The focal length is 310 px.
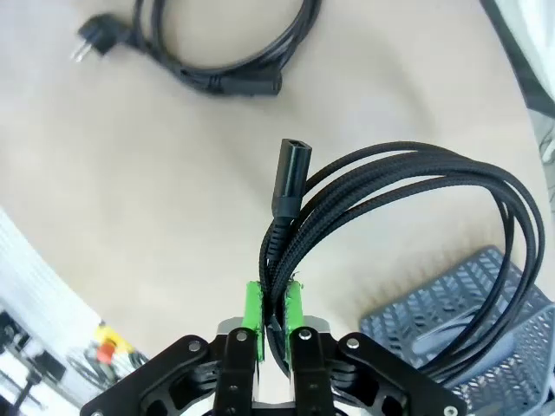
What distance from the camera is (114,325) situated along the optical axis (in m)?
0.399

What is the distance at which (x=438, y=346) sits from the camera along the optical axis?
24.9 centimetres

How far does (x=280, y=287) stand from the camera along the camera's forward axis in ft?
0.474

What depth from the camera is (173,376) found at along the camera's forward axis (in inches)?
3.52

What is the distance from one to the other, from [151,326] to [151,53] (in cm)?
34.0

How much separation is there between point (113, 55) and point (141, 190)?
138 mm

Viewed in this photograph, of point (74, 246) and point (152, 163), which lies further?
point (74, 246)

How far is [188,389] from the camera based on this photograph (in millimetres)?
97

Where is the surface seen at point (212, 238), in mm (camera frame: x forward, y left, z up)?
(320, 68, -25)

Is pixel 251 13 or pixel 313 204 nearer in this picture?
pixel 313 204

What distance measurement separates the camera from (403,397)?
79 millimetres

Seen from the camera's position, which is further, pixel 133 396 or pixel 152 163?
pixel 152 163

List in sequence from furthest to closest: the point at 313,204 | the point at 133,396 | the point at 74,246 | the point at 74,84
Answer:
the point at 74,246 > the point at 74,84 > the point at 313,204 > the point at 133,396

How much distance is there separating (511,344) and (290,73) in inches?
20.46

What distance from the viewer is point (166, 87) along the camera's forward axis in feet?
0.825

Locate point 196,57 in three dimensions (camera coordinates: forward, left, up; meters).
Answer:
(0.240, 0.069, 0.134)

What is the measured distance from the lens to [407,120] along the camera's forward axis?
0.836 ft

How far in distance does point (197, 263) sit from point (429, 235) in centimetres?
25.3

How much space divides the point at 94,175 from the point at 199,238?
0.133 m

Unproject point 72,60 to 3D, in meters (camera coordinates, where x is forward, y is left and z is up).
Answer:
(0.237, 0.204, 0.153)

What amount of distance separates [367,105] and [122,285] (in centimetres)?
34.7

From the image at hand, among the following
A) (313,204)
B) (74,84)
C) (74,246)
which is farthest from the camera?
(74,246)

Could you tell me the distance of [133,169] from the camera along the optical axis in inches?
11.36
